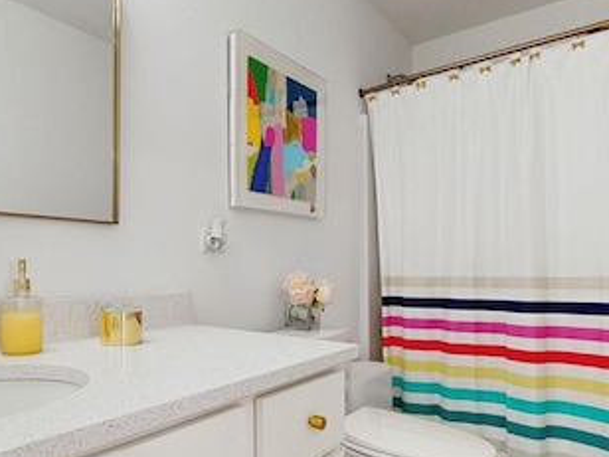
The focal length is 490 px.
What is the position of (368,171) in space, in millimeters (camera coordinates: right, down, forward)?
(296, -279, 2578)

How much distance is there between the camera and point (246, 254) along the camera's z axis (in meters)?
1.69

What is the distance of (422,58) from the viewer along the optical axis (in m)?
3.17

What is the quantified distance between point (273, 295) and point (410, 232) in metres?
0.85

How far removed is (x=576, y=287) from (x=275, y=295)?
1.14 meters

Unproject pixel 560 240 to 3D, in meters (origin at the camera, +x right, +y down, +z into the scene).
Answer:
(0.96, 0.06, 2.06)

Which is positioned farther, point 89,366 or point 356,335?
point 356,335

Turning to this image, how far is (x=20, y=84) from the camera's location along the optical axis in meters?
1.05

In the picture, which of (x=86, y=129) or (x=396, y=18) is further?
(x=396, y=18)

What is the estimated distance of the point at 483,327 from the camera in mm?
2179

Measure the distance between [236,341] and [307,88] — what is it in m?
1.29

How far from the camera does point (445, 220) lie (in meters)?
2.31

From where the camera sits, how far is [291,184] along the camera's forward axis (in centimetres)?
193

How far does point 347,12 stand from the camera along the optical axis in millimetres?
2451

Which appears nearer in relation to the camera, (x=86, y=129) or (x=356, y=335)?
(x=86, y=129)

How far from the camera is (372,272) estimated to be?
256 cm

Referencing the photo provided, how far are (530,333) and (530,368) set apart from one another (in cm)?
14

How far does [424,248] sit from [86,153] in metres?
1.62

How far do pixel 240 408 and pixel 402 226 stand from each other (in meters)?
1.76

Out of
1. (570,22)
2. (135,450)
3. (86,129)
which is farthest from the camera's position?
(570,22)

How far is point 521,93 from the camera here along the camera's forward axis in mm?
2192

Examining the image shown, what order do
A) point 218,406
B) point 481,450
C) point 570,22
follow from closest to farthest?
point 218,406, point 481,450, point 570,22

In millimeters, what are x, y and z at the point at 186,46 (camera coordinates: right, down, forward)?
(-376, -555, 1503)
